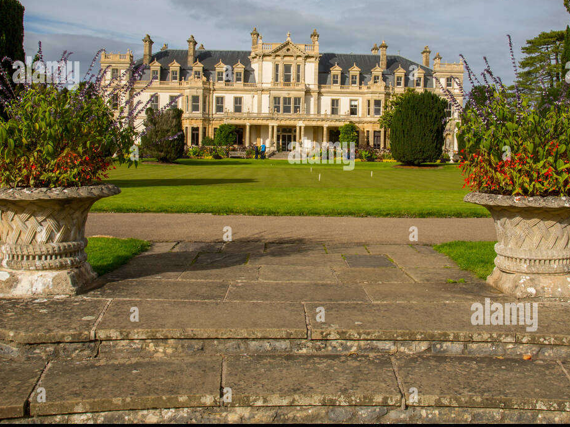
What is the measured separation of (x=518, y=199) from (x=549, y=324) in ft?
3.74

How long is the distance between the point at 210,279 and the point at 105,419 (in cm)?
256

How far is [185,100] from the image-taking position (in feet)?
197

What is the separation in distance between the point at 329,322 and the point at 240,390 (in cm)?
101

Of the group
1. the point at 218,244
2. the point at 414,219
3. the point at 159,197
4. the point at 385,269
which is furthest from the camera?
the point at 159,197

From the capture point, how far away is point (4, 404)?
10.5 ft

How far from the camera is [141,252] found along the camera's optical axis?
7526 millimetres

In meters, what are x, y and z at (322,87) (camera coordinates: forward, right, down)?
(60.55, 4.26, -14.15)

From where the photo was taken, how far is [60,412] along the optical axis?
3.23 meters

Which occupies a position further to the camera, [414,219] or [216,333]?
[414,219]

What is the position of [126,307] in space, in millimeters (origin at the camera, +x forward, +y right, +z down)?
(4531, -1268, 746)

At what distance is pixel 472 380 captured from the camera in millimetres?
3449

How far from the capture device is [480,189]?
210 inches

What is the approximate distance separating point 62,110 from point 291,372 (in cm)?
313

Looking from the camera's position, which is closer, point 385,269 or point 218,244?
point 385,269

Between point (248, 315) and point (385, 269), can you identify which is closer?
point (248, 315)

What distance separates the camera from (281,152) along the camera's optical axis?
57.3 metres

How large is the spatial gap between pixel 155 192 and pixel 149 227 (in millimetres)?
6883

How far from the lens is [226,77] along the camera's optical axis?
61499 mm

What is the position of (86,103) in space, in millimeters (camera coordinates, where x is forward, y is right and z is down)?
(5143, -1833, -1027)

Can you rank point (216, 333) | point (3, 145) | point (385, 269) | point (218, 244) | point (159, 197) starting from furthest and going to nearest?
point (159, 197) > point (218, 244) > point (385, 269) > point (3, 145) > point (216, 333)

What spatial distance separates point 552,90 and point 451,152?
4438cm

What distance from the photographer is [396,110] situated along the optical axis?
1555 inches
